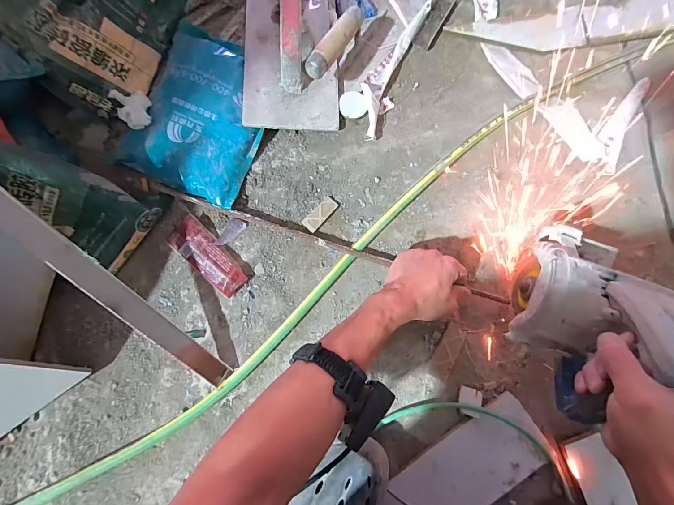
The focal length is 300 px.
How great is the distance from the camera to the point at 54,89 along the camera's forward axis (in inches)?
16.55

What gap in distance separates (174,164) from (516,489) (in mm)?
662

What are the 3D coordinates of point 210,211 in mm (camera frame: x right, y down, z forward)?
(-197, -63, 473)

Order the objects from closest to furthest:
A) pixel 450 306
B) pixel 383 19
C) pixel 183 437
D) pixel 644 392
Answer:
pixel 644 392, pixel 450 306, pixel 183 437, pixel 383 19

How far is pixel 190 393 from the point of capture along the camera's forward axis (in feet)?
1.449

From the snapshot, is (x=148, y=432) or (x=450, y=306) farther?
(x=148, y=432)

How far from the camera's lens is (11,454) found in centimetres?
43.1

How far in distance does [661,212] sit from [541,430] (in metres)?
0.379

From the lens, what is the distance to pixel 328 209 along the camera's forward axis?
467mm

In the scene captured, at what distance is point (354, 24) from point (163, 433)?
0.646 meters

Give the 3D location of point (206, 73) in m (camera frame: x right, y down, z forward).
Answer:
(-0.195, -0.267, 0.453)

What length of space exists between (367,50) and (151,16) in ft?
1.125

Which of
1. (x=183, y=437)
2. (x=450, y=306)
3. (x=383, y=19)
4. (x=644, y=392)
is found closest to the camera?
(x=644, y=392)

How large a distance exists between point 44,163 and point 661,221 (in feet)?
2.744

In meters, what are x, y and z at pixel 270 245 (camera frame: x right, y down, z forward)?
(-0.102, -0.011, 0.465)

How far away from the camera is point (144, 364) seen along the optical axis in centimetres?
44.8

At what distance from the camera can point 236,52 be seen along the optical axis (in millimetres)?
478

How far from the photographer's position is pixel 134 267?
0.467 m

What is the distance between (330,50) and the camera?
42.7 cm

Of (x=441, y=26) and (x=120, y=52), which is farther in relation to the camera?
(x=441, y=26)

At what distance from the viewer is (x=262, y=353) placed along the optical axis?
0.441m

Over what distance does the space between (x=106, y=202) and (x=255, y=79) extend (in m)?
0.277

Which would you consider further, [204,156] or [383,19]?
[383,19]
